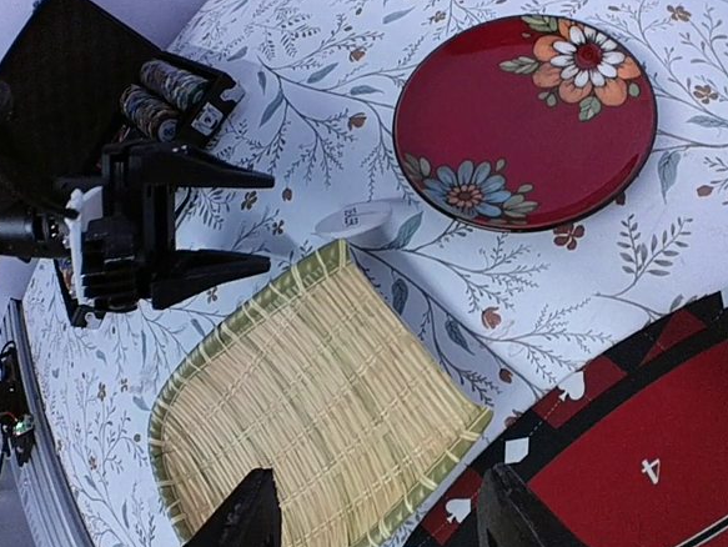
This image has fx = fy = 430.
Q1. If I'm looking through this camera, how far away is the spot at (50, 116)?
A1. Close to 441 millimeters.

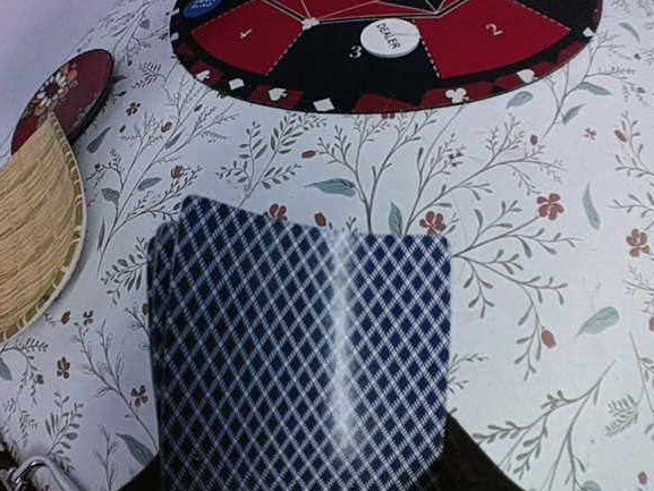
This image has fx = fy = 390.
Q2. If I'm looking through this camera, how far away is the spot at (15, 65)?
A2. Close to 343 millimeters.

